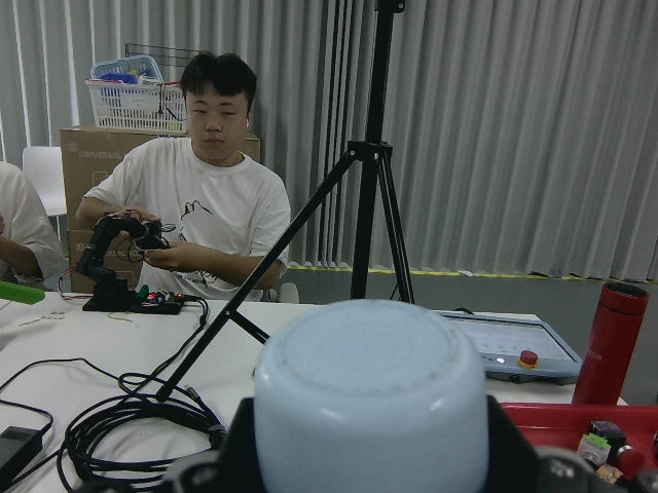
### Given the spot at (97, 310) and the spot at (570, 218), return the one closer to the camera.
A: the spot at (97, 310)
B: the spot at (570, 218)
A

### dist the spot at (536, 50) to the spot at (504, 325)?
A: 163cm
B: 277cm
B

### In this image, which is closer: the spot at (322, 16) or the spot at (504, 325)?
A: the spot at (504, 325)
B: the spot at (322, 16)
A

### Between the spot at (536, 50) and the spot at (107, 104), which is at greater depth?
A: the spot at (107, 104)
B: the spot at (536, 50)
B

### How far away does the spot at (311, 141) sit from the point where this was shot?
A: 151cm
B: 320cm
B

